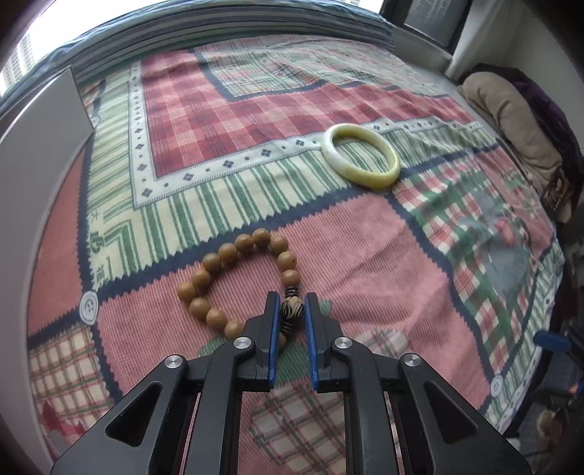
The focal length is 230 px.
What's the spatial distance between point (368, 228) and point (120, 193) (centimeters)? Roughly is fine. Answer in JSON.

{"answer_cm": 20}

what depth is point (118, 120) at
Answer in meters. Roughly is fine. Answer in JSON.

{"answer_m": 0.18}

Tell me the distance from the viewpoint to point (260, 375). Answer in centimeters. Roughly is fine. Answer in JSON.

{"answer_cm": 7}

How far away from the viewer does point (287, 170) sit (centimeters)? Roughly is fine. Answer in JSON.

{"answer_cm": 17}

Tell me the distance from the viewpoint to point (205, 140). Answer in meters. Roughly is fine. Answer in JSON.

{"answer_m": 0.18}

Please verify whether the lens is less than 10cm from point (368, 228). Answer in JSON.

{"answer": false}

